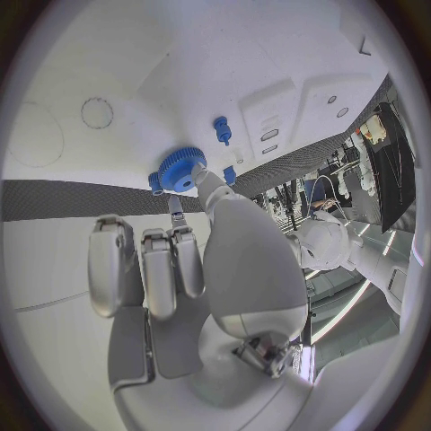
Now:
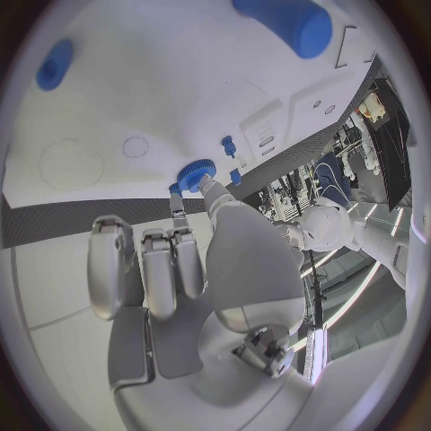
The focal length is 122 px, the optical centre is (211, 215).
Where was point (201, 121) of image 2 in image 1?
[186, 86]
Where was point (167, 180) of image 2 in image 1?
[147, 166]
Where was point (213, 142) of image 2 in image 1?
[203, 122]
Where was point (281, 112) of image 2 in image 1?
[291, 98]
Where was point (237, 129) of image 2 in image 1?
[235, 109]
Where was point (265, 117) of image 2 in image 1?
[272, 98]
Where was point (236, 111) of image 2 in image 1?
[235, 81]
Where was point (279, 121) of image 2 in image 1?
[288, 111]
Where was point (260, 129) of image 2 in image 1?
[264, 115]
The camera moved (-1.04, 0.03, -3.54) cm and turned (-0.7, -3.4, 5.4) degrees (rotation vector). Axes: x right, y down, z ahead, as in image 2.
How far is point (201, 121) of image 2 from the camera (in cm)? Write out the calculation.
In image 1: (186, 86)
Lens distortion: too large to triangulate
Estimated depth ≈ 9.8 cm
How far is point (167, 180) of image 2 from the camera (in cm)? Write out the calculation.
In image 1: (147, 166)
Lens distortion: too large to triangulate
Estimated depth ≈ 16.6 cm
